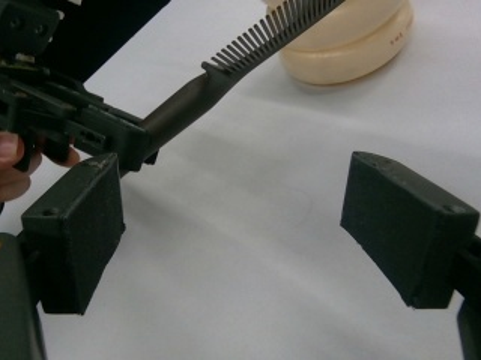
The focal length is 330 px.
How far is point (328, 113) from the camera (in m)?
0.247
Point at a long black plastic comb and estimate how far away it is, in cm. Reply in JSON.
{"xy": [284, 18], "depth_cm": 15.2}
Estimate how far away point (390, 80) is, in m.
0.239
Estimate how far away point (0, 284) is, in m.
0.055
